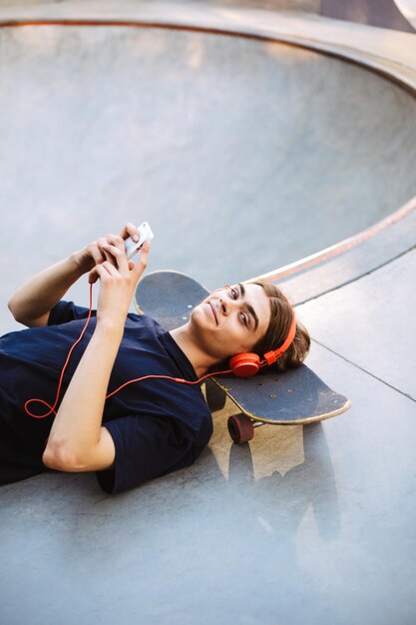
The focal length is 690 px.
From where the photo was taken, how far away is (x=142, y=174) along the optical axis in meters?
6.73

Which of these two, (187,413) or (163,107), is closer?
(187,413)

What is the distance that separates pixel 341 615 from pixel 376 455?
0.74m

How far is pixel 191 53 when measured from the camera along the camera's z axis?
25.7 ft

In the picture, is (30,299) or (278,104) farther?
(278,104)

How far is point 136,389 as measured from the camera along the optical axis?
2.37 meters

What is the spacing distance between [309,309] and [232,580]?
1.77 metres

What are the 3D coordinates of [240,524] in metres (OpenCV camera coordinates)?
(0.11, 0.72, 2.33)

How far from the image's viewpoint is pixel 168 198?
6.48 meters

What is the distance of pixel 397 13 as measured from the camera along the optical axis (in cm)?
946

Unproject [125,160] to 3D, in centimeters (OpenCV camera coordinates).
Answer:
(-83, -152, 686)

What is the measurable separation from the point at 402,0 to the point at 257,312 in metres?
9.07

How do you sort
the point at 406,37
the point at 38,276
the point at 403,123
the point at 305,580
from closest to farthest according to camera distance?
the point at 305,580, the point at 38,276, the point at 403,123, the point at 406,37

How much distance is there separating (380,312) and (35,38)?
5771 millimetres

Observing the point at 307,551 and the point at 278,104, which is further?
the point at 278,104

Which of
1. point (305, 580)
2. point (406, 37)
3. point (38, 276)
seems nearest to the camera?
point (305, 580)

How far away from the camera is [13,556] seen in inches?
85.8

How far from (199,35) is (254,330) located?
6.33 metres

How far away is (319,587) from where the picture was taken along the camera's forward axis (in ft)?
6.97

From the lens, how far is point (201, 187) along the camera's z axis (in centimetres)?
660

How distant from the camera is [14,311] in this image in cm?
278

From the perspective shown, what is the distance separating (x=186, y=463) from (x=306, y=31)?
7551 mm

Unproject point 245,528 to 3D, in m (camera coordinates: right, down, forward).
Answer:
(0.13, 0.73, 2.32)
